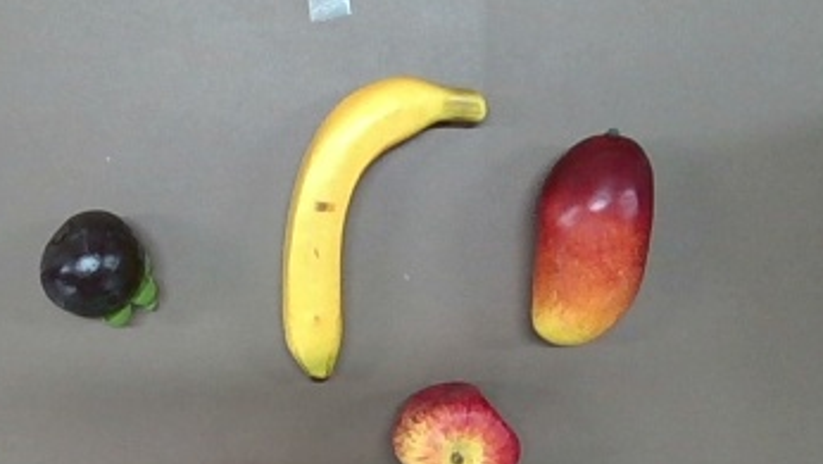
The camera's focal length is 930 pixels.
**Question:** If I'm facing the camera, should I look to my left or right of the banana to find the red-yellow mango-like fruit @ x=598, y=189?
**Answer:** left

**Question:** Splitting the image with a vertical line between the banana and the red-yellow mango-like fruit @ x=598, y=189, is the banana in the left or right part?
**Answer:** left

